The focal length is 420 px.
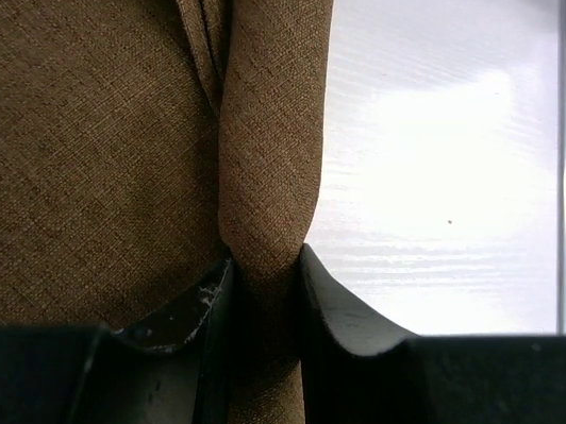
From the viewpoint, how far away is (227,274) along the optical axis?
11.8 centimetres

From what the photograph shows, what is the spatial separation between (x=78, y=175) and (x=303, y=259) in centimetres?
7.8

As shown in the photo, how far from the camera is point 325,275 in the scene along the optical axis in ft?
0.385

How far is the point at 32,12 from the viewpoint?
12.6 centimetres

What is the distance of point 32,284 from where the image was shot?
126mm

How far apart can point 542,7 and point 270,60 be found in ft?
0.695

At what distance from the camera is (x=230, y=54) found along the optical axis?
147 millimetres

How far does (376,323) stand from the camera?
3.35 inches

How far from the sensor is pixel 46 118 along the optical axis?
128 mm

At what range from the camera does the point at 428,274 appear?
203 mm

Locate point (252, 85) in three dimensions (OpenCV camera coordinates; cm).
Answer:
(-1.0, -4.2, 14.0)

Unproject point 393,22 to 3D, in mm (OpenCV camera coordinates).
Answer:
(52, -90, 199)

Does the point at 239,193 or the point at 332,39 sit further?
the point at 332,39

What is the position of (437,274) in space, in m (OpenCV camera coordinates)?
(0.074, 0.030, 0.206)

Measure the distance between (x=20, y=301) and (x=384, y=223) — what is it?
5.66 inches

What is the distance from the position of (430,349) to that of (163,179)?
12.5cm

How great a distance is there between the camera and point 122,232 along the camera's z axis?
14.0 cm

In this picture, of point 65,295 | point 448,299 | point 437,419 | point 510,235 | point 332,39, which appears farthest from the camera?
point 510,235

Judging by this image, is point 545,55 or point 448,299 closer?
point 448,299

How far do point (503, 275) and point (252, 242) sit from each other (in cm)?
16.1

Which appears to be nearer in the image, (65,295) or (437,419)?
(437,419)

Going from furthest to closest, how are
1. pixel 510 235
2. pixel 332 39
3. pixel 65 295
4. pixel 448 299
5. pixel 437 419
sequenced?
pixel 510 235 → pixel 448 299 → pixel 332 39 → pixel 65 295 → pixel 437 419

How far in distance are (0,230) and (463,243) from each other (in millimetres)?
199
